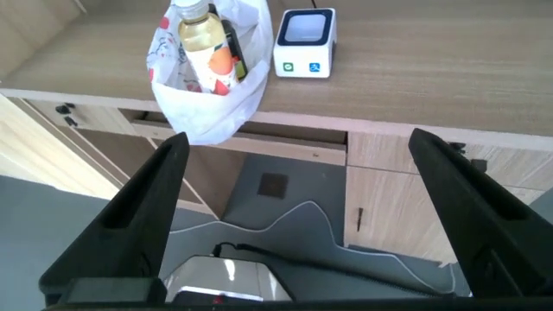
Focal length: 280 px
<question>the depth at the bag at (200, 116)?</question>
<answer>About 0.426 m from the camera.</answer>
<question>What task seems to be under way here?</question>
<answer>The gripper may be about to handle something on the desk, but it's holding nothing between its jaws, so the exact task isn't clear.</answer>
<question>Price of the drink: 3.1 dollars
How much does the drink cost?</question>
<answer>The drink costs 3.1 dollars.</answer>
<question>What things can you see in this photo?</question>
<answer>A white bag with bottles in it, a small white device with a dark top, a wooden desk with drawers and a cabinet, a cable, and black gripper jaws.</answer>
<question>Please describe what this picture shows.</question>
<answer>A black gripper is pointed at a wooden desk that holds a white bag with bottles inside and a small white device with a dark top, with a grey floor and a pale cable below.</answer>
